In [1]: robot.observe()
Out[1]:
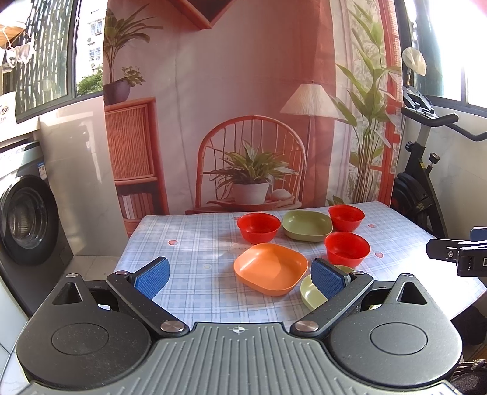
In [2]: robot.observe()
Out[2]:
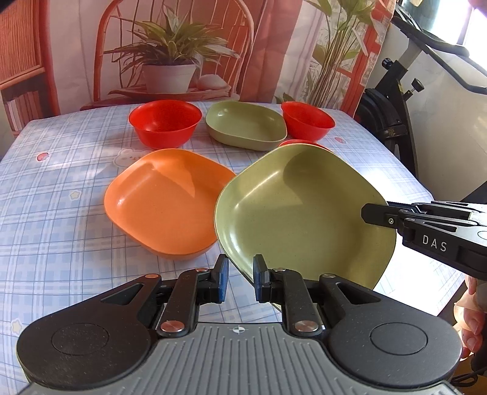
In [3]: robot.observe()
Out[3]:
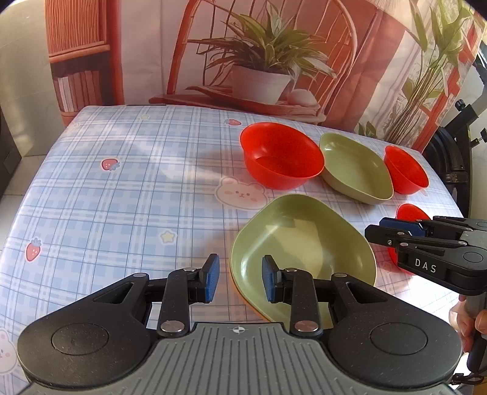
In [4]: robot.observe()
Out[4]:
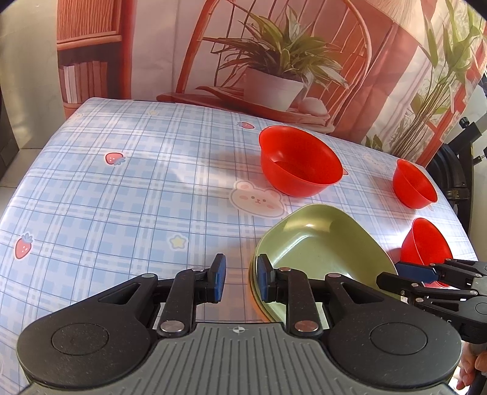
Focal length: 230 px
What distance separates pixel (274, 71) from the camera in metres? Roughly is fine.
0.44 m.
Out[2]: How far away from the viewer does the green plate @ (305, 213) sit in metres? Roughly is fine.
0.21 m.
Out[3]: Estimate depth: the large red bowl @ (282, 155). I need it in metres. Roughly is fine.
0.35 m.
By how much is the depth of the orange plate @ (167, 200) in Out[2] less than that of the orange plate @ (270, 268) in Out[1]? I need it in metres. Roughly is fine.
0.24 m.
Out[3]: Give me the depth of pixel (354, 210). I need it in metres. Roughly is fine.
0.32 m.
